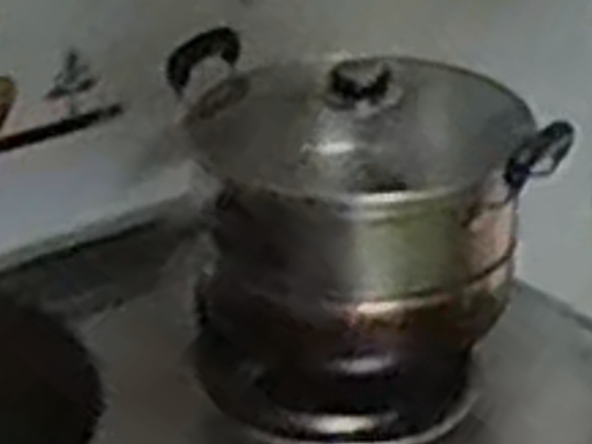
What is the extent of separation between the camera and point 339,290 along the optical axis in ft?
3.758

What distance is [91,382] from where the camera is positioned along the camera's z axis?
40.43 inches

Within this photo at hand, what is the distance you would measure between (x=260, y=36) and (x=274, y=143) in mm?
108

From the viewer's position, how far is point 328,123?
4.121 feet

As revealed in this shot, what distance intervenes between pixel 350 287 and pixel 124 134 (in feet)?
1.076

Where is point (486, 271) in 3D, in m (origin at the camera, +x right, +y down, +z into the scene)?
(0.127, 0.033, 1.170)

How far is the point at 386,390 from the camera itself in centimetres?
121.6

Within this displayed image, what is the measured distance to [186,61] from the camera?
124.8 centimetres

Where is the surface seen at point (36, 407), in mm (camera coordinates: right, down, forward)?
(-160, 115, 1069)

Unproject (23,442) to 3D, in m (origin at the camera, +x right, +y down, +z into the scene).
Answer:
(-0.167, 0.135, 1.057)

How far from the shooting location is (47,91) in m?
1.293

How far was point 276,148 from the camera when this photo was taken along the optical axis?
1279 millimetres

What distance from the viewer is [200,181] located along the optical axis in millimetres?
1318

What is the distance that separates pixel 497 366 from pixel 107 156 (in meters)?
0.644

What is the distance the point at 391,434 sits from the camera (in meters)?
1.221
